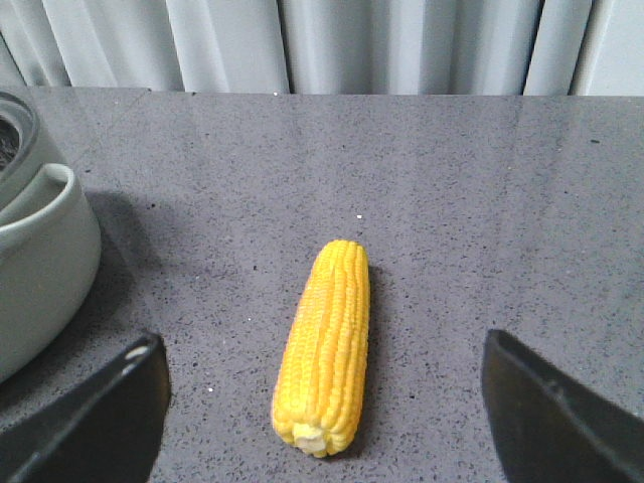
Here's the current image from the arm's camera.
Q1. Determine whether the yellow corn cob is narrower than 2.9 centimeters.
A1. No.

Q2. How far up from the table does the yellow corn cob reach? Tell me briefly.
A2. As it sits, the yellow corn cob is 4.9 centimeters tall.

